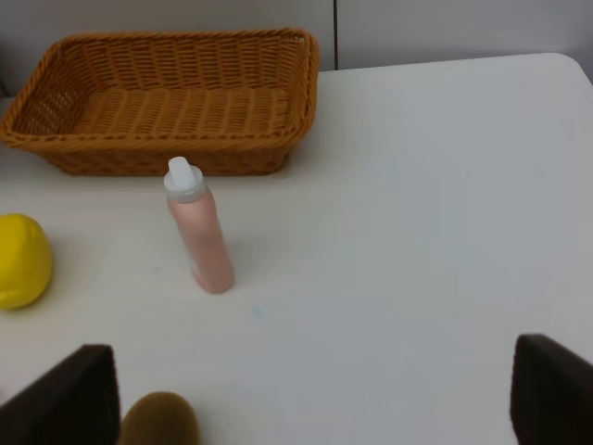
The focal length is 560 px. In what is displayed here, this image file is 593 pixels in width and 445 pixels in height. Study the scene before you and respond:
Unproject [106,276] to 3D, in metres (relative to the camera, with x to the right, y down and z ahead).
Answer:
(-0.164, 0.044, 0.487)

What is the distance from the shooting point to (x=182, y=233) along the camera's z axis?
1.350ft

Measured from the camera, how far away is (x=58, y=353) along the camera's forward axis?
0.439 metres

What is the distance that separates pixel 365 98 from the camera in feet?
2.060

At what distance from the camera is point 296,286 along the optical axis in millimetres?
461

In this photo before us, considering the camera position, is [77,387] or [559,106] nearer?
[77,387]

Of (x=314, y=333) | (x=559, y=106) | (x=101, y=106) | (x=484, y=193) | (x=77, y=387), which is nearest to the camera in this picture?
(x=77, y=387)

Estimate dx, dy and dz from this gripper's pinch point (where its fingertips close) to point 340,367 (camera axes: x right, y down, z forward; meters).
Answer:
(0.029, 0.072, 0.288)

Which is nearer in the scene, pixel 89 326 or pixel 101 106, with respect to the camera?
pixel 89 326

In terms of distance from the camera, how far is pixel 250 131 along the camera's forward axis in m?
0.607

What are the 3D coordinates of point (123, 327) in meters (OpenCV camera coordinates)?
(-0.137, 0.081, 0.449)

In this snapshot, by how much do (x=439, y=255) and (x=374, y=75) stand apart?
0.910ft

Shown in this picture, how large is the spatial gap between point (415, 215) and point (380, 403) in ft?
0.596

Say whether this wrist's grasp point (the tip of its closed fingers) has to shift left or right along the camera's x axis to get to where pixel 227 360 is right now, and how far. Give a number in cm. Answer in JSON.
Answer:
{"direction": "left", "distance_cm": 5.5}

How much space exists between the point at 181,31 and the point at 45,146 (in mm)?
245

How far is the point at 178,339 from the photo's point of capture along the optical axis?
43.7 cm

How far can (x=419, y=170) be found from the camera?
1.776ft

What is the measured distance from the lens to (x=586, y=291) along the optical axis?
43.2 centimetres

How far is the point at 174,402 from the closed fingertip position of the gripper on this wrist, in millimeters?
272

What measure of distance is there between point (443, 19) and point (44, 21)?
472mm

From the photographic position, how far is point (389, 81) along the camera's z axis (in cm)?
64.7

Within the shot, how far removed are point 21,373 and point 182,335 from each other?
4.84 inches

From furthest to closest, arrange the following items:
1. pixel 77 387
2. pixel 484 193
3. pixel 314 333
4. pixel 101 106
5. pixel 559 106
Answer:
pixel 101 106, pixel 559 106, pixel 484 193, pixel 314 333, pixel 77 387

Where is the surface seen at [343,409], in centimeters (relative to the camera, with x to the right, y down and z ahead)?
(3.3, 12.6, 38.7)

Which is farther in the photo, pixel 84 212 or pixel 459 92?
pixel 459 92

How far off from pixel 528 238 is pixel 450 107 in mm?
193

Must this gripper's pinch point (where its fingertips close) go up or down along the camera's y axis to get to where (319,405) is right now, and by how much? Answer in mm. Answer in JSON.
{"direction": "down", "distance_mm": 94}
